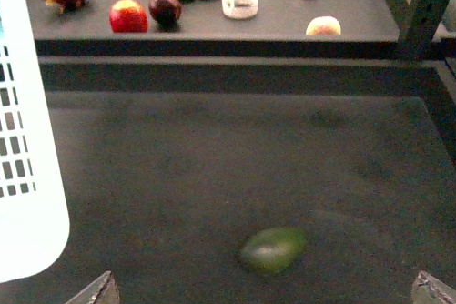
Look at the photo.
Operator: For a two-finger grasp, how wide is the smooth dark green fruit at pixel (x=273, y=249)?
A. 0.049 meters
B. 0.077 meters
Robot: B
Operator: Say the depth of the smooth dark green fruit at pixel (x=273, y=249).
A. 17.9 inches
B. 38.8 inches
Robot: A
